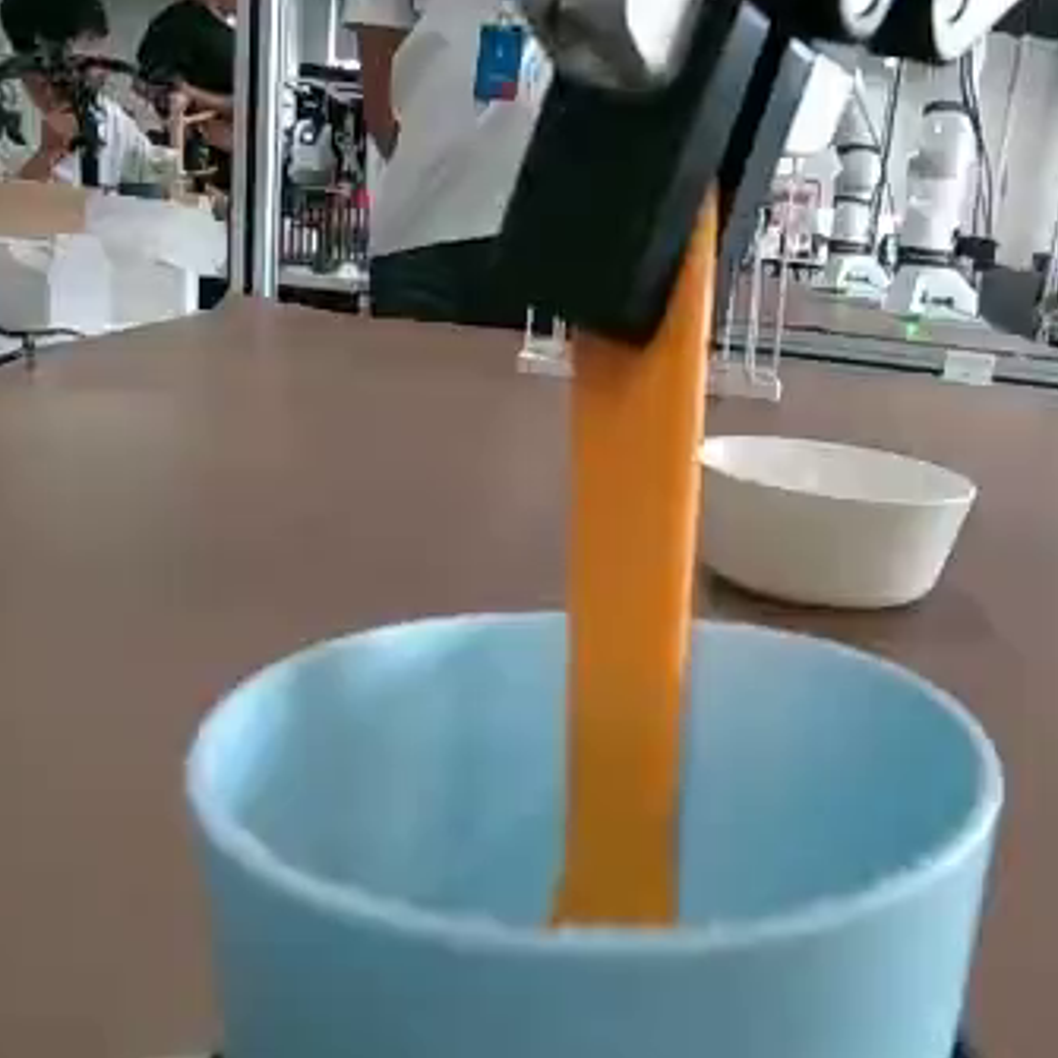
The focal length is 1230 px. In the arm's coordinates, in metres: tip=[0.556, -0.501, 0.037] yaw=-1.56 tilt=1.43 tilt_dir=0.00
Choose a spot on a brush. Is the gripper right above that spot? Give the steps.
Brush: at (636, 611)
Going straight down, the gripper lands at: (619, 976)
Gap right in the picture ~ -0.002 m
Gap up in the picture ~ -0.019 m, ignoring height (the point only appears above the landing spot because of the viewpoint)
Picture right, in the arm's axes = (cos(yaw), sin(yaw)) = (cos(-1.56), sin(-1.56)) = (0.011, -1.000)
Picture up, in the arm's axes = (-sin(yaw), cos(yaw)) = (1.000, 0.011)
Move = gap right * picture right + gap up * picture up = -0.002 * (0.011, -1.000) + (-0.019) * (1.000, 0.011) = (-0.019, 0.002) m
New position = tip + move = (0.556, -0.501) + (-0.019, 0.002) = (0.537, -0.499) m
Length of the move = sqrt((-0.019)**2 + 0.002**2) = 0.019 m
Lined up (within 0.02 m)? 0.019 < 0.02, so yes
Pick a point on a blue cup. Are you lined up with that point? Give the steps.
Blue cup: at (589, 974)
Going straight down, the gripper lands at: (619, 976)
Gap right in the picture ~ -0.001 m
Gap up in the picture ~ -0.072 m
Picture right, in the arm's axes = (cos(yaw), sin(yaw)) = (cos(-1.56), sin(-1.56)) = (0.011, -1.000)
Picture up, in the arm's axes = (-sin(yaw), cos(yaw)) = (1.000, 0.011)
Move = gap right * picture right + gap up * picture up = -0.001 * (0.011, -1.000) + (-0.072) * (1.000, 0.011) = (-0.072, 0.000) m
New position = tip + move = (0.556, -0.501) + (-0.072, 0.000) = (0.484, -0.501) m
Length of the move = sqrt((-0.072)**2 + 0.000**2) = 0.072 m
Lined up (within 0.02 m)? 0.072 >= 0.02, so no
